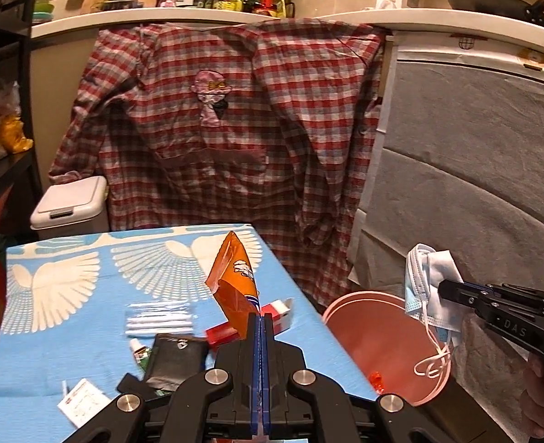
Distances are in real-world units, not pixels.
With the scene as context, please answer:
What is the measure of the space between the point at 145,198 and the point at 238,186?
11.99 inches

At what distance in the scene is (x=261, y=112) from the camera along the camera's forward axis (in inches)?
25.96

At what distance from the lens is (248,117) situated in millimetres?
675

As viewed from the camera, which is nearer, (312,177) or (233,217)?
(312,177)

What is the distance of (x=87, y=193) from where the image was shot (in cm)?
59.8

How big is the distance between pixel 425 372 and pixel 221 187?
0.666m

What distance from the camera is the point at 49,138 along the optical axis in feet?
1.940

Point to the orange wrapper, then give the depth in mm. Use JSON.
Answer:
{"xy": [235, 282], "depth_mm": 141}

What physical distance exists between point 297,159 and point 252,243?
0.768 feet

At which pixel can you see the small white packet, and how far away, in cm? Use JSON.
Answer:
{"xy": [82, 403], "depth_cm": 18.3}

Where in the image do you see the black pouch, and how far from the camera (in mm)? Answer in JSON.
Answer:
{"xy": [175, 360], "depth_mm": 284}

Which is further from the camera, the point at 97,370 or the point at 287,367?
the point at 97,370

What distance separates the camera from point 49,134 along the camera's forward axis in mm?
586

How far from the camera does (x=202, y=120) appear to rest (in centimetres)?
69.2

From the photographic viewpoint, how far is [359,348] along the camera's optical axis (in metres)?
0.557

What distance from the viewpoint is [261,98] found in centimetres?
63.5

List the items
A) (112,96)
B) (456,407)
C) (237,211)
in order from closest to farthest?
(456,407) → (112,96) → (237,211)

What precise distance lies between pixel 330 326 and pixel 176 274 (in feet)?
0.938

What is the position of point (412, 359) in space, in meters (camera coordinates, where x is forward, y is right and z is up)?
(0.467, 0.290, -0.270)

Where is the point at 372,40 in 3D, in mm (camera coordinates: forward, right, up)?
(501, 223, 404)
